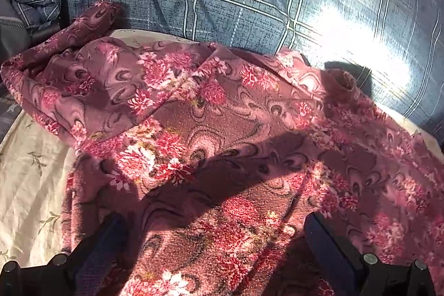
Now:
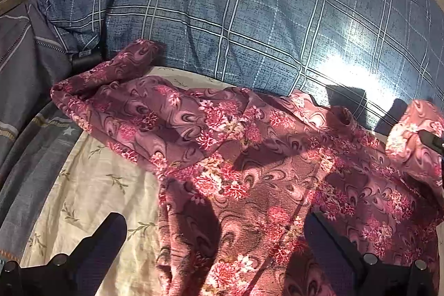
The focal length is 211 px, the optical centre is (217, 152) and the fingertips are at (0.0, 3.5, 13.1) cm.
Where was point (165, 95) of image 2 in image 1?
[105, 54]
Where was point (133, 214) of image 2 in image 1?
[46, 201]
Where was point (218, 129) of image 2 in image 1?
[159, 87]
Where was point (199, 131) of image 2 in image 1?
[134, 91]
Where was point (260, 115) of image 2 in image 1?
[226, 69]
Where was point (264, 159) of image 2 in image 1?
[226, 127]
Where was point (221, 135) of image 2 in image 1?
[162, 94]
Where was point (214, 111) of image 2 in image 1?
[157, 64]
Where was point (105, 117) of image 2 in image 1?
[33, 85]
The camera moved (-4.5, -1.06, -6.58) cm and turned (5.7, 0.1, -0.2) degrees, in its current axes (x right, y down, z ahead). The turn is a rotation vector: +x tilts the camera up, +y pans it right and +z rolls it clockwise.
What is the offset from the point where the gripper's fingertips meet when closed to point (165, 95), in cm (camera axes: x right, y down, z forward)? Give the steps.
Same point in image 1: (105, 54)
Lens distortion: too large to triangulate
Estimated depth ≈ 23.9 cm
Right of the camera ≈ -6.1 cm
Down from the camera ≈ -6.7 cm
From the fingertips = (right, down, depth) - fingertips = (-6.1, -6.7, 23.9) - (0.0, 3.5, 13.1) = (-6.1, -10.2, 10.8) cm
Between the fingers? no
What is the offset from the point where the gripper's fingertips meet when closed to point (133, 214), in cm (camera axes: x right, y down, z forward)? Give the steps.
Same point in image 1: (46, 201)
Lens distortion: too large to triangulate
Estimated depth ≈ 17.2 cm
Right of the camera ≈ -7.5 cm
Down from the camera ≈ 5.5 cm
From the fingertips = (right, down, depth) - fingertips = (-7.5, 5.5, 17.2) - (0.0, 3.5, 13.1) = (-7.5, 2.0, 4.1) cm
Between the fingers? no
